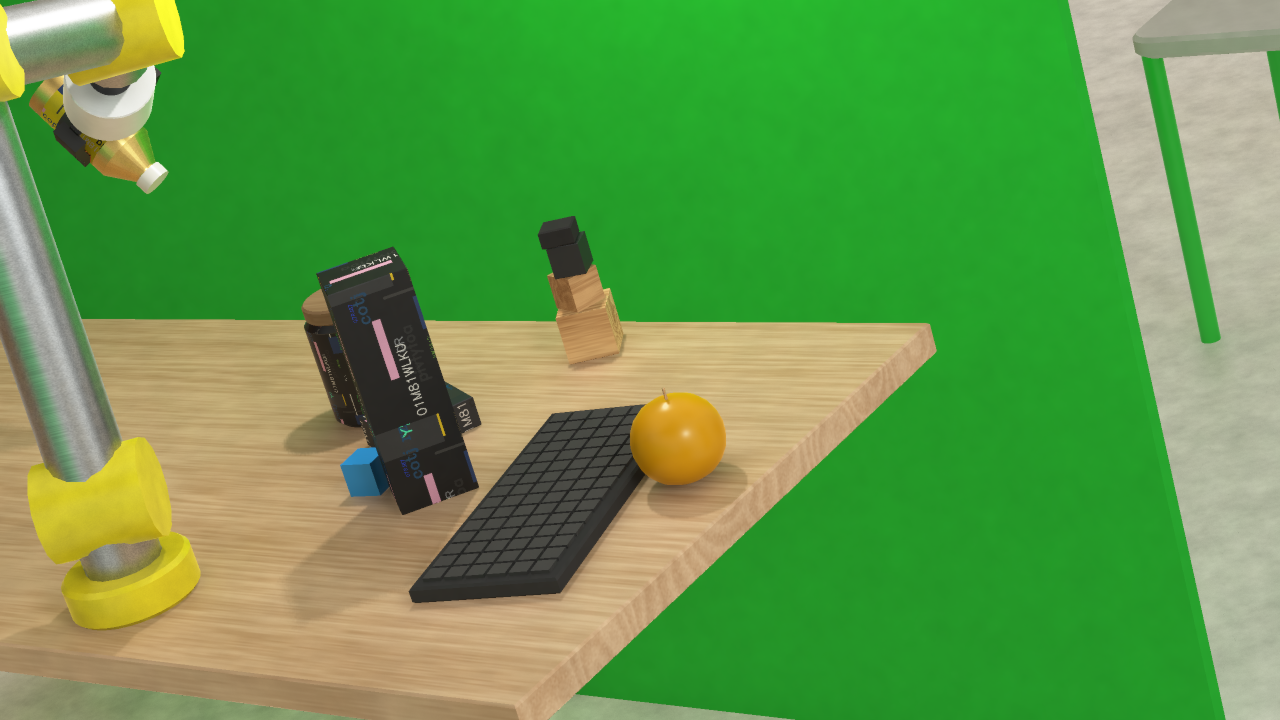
Question: Pixel <96, 89> — depth?
A: 2.36 m
B: 1.48 m
Answer: A

Question: Along the viewing direction, how far away is pixel <90, 18>?
A: 4.05 m
B: 1.18 m
C: 2.19 m
D: 7.52 m
Answer: C

Question: In this picture, how far from the camera is the keyboard near <540, 511>?
A: 0.73 m
B: 2.11 m
C: 1.24 m
D: 0.43 m
Answer: B

Question: Identify whichever of pixel <695, 588> and the block near <577, 290> lies farther from the camera.
A: pixel <695, 588>
B: the block near <577, 290>
Answer: A

Question: If I drew a straight line from the keyboard near <540, 511> to the block near <577, 290>, how long would it be?
A: 0.35 m
B: 0.24 m
Answer: A

